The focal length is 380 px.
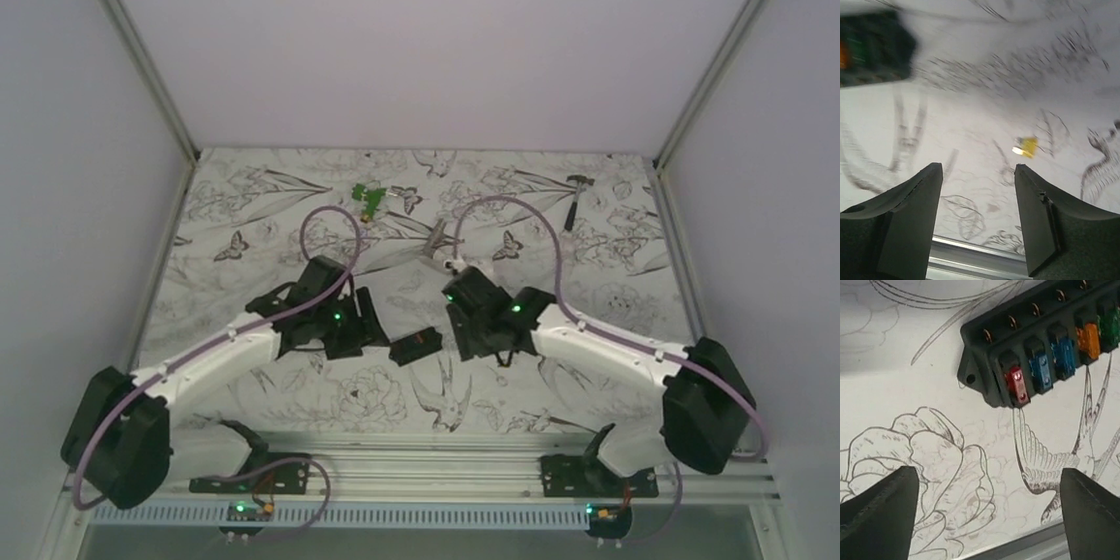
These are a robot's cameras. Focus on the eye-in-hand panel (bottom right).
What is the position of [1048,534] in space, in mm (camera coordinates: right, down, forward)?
(61, 100, 329)

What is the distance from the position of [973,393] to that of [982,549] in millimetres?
137

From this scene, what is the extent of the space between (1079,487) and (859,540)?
0.066 metres

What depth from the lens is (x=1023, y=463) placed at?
269 mm

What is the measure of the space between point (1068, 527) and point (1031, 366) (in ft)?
0.305

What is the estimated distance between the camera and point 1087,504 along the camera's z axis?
104 millimetres

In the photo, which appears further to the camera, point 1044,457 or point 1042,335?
point 1044,457

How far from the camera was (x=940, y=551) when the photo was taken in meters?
0.267

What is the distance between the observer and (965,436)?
23.1 cm

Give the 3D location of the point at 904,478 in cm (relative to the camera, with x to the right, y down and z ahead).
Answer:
(-2.5, 2.0, 12.8)

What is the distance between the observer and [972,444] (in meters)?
0.236

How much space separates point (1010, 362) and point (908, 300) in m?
0.055

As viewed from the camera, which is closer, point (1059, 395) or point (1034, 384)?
point (1034, 384)

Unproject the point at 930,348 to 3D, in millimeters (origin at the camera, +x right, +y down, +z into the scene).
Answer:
(-25, -36, 193)

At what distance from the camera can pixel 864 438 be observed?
0.649ft

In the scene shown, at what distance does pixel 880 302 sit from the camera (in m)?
0.171

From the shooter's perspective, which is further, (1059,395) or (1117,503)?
(1059,395)

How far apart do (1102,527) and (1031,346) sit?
112 millimetres

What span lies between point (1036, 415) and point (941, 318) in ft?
0.318

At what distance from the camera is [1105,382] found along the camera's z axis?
0.273m

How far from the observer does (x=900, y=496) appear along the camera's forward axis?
121 mm

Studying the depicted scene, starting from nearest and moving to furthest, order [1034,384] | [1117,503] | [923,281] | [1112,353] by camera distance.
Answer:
[1117,503], [923,281], [1034,384], [1112,353]

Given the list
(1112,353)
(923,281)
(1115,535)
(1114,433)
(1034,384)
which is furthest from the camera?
(1114,433)
